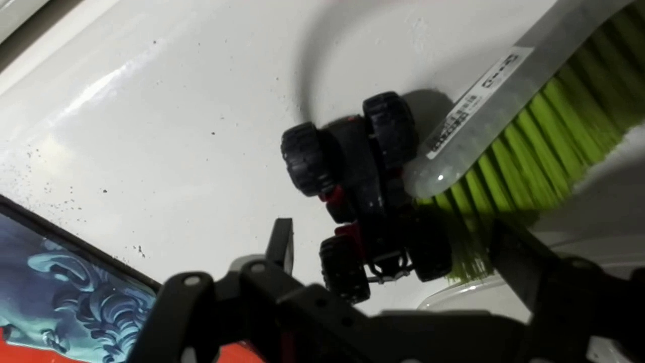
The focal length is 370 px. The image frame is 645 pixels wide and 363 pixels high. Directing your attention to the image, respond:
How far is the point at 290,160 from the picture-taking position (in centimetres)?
15.0

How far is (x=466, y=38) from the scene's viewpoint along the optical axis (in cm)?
17.3

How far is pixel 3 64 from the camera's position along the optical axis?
195 millimetres

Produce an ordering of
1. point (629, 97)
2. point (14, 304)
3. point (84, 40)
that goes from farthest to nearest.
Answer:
point (14, 304) > point (84, 40) > point (629, 97)

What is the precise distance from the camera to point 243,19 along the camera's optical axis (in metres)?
0.168

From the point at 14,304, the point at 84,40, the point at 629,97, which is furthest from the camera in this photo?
the point at 14,304

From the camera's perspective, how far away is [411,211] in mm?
163

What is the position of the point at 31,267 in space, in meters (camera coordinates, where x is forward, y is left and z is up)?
(0.196, 0.156, -0.044)

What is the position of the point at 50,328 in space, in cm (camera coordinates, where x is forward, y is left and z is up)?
(20.9, 15.6, -8.2)

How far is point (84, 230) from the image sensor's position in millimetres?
201

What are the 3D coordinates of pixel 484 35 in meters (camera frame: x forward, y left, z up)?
(0.173, -0.074, 0.070)

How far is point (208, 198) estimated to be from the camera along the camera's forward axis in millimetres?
197

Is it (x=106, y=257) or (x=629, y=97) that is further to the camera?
(x=106, y=257)

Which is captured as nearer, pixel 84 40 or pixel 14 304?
pixel 84 40

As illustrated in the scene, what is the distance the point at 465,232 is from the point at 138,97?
0.165 m

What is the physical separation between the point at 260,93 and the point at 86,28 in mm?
82

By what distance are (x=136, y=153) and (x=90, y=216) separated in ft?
0.151

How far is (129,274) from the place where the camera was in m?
0.210

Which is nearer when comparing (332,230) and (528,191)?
(528,191)

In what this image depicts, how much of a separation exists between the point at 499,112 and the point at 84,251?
0.716ft

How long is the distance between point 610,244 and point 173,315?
0.770 ft

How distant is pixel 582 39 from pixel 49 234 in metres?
0.264

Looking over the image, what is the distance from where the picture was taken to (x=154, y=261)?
8.24 inches
